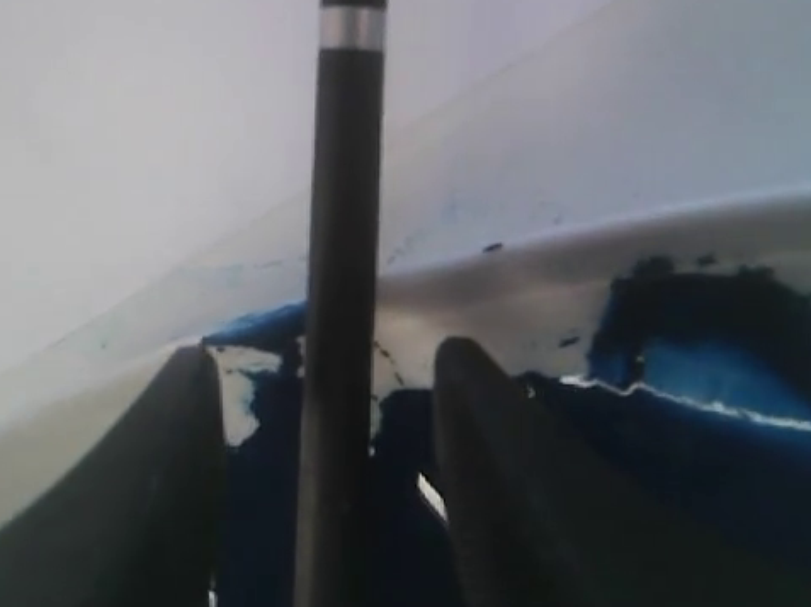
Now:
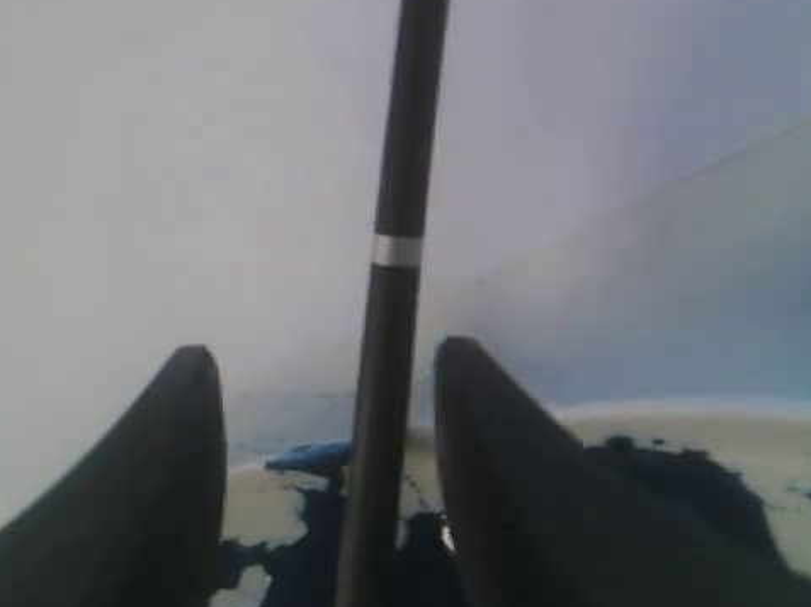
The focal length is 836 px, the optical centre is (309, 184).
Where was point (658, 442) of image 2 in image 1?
[706, 262]
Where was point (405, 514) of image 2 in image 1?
[378, 394]
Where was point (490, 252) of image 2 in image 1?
[475, 61]
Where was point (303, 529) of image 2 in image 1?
[253, 424]
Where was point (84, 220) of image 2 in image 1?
out of view
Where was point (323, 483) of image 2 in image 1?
[275, 362]
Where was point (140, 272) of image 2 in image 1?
[41, 135]
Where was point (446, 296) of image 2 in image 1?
[420, 124]
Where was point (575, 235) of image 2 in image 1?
[583, 26]
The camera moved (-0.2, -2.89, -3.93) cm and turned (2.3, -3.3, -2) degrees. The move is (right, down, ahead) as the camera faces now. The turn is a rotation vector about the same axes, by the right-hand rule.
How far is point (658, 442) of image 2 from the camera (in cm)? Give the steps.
In image 1: (706, 262)
Lens distortion: small
With the camera's turn undone = (706, 262) rotated by (-2.3, 3.3, 2) degrees = (765, 314)
Shift in y = 314 - 442 = -128 px
Pixels from centre = 314 - 184 = 130 px
Depth = (focal length * move down - pixels from centre * move ahead) / shift = (836 * (-2.89) - 130 * (-3.93)) / (-128) = (-2416.04 - (-510.9)) / (-128) = -1905.14 / (-128) = 14.9 cm
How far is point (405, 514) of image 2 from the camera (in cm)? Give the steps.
In image 1: (378, 394)
Lens distortion: small
With the camera's turn undone = (378, 394) rotated by (-2.3, 3.3, 2) degrees = (420, 435)
Shift in y = 435 - 514 = -79 px
Pixels from centre = 435 - 184 = 251 px
Depth = (focal length * move down - pixels from centre * move ahead) / shift = (836 * (-2.89) - 251 * (-3.93)) / (-79) = (-2416.04 - (-986.43)) / (-79) = -1429.61 / (-79) = 18.1 cm
